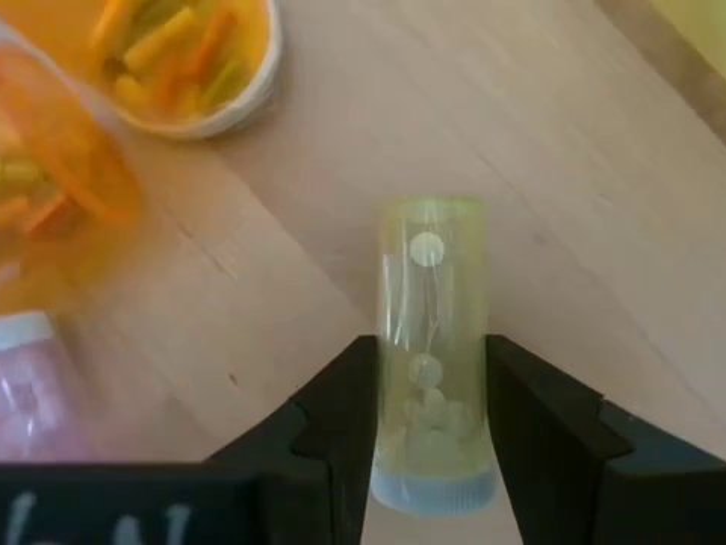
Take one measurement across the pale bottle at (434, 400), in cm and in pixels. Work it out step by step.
True size ≈ 6.8 cm
Edge pixels: (434, 197), (434, 513)
Apparent size = 513 − 197 = 316 px
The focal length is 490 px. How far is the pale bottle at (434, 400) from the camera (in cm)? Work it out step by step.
Distance from the camera = focal length × true size / apparent size = 490 × 6.8 / 316 = 10.5 cm
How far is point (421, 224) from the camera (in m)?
0.11
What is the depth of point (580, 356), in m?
0.12
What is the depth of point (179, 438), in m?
0.11
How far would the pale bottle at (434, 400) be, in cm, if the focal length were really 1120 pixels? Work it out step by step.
Distance from the camera = focal length × true size / apparent size = 1120 × 6.8 / 316 = 24.1 cm
